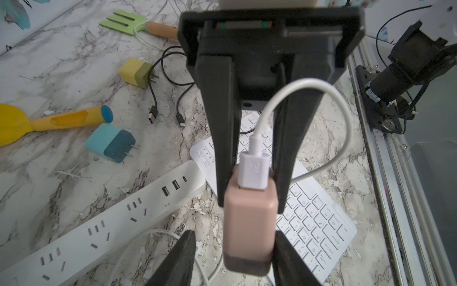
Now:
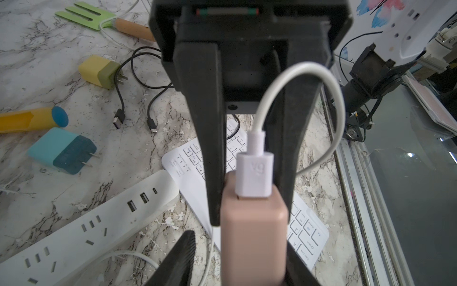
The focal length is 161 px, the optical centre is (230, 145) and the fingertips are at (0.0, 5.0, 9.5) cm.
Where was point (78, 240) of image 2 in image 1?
[124, 217]
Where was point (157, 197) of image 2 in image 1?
[187, 185]
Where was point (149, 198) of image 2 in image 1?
[180, 185]
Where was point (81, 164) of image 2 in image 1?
[124, 154]
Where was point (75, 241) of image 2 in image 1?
[123, 218]
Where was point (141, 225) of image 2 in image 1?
[173, 208]
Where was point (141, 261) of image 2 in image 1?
[174, 239]
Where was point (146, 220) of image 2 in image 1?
[177, 204]
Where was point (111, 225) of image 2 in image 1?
[149, 207]
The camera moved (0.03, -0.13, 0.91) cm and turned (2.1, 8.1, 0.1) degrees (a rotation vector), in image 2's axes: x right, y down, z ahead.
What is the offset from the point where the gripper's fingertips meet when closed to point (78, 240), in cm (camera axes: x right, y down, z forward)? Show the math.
Same point in image 1: (124, 217)
Lens distortion: small
Without the rotation = (124, 217) rotated by (-2.1, -8.1, -0.1) degrees = (85, 233)
Parallax in x = 85 - 78 = 7 px, too small to triangulate
Estimated depth ~ 15.5 cm
Right of the camera ~ -14.8 cm
Down from the camera ~ 8.6 cm
From the fingertips = (right, down, depth) - fingertips = (-14.8, 8.6, 15.5) - (0.0, 5.0, 9.5) = (-14.8, 3.6, 6.0) cm
Between the fingers? no
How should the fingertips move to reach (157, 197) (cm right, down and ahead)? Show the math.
Same point in image 1: (187, 185)
Lens distortion: small
Without the rotation = (187, 185) rotated by (-2.1, -8.1, -0.1) degrees = (161, 194)
Parallax in x = 161 - 157 = 4 px, too small to triangulate
Estimated depth ~ 19.1 cm
Right of the camera ~ -8.7 cm
Down from the camera ~ 5.8 cm
From the fingertips = (right, down, depth) - fingertips = (-8.7, 5.8, 19.1) - (0.0, 5.0, 9.5) = (-8.7, 0.8, 9.6) cm
Between the fingers? no
